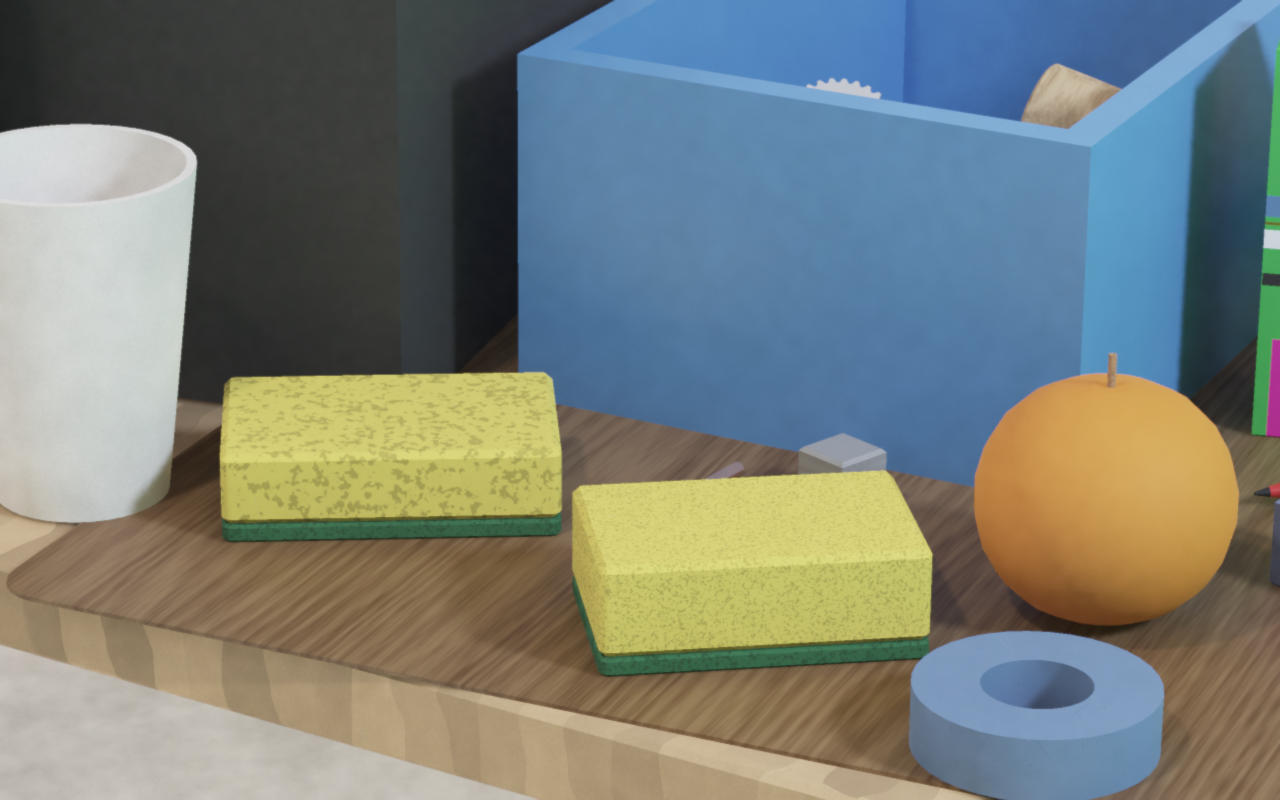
Q1. Any idea how far the cup located at (90, 317) is from the point at (819, 494)? Measure in m. Roughly is fine.
A1. 0.2

Q2. Estimate the camera's range to the point at (711, 124). Measure in m. Roughly is fine.
A2. 1.4

Q3. How much is the distance from the point at (376, 386) to the point at (627, 691)? Measure in m. Roughly is fine.
A3. 0.2

Q4. how far is the point at (766, 600) from the point at (711, 124) in real life
Measure in m. Roughly is fine.
A4. 0.2

Q5. Distance of the point at (819, 494) from the lens? Measure in m. Roughly is fine.
A5. 1.3

Q6. Tell me how far into the scene the sponge located at (390, 457) sits, measured from the camera. Measure in m. Roughly is fine.
A6. 1.4

Q7. camera to the point at (376, 386) distance pls
Measure in m. Roughly is fine.
A7. 1.4

